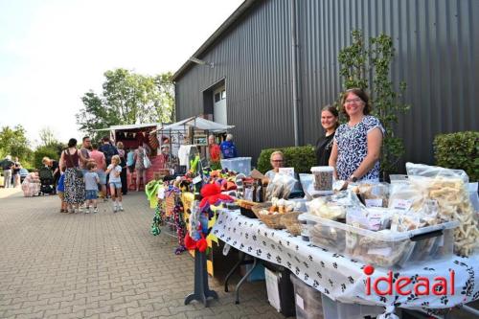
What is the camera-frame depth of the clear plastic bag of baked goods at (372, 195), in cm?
221.9
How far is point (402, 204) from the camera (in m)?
1.851
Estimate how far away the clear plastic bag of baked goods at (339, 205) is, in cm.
200.0
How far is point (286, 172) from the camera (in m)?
3.191
